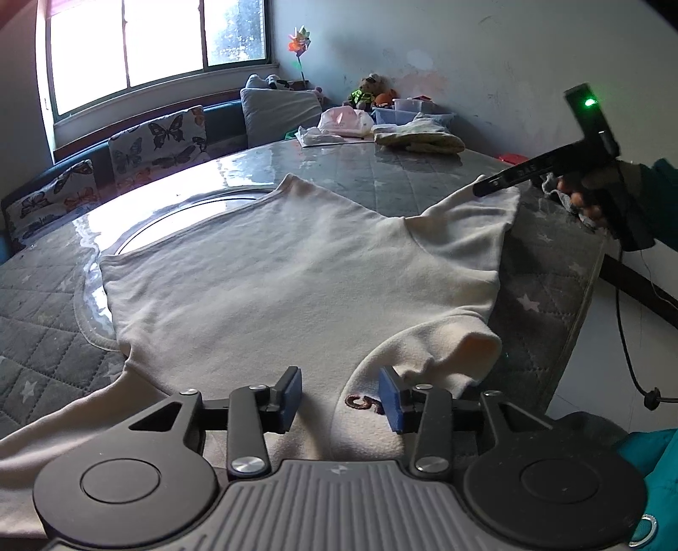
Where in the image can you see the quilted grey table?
[37, 322]

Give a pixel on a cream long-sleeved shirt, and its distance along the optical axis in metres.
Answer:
(287, 280), 0.252 metres

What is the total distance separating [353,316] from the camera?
0.708 ft

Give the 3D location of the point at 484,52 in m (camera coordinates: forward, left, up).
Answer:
(1.203, -0.794, 1.359)

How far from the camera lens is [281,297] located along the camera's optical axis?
0.770 feet

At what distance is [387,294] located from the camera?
0.233 meters

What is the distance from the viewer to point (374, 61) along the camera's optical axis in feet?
5.623

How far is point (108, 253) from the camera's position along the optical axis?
1.035 feet

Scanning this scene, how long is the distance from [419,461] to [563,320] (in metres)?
0.225

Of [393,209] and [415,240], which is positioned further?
[393,209]

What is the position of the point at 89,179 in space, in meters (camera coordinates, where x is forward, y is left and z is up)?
(1.208, 1.370, 0.644)

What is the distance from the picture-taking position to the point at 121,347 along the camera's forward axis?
181mm

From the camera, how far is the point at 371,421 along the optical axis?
0.441 ft

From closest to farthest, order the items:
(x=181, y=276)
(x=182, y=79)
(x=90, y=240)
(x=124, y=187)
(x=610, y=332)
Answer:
1. (x=181, y=276)
2. (x=90, y=240)
3. (x=610, y=332)
4. (x=124, y=187)
5. (x=182, y=79)

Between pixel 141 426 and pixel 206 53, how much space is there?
10.137 feet

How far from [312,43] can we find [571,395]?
2862 millimetres

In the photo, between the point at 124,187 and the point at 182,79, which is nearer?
the point at 124,187

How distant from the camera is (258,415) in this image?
0.082 metres
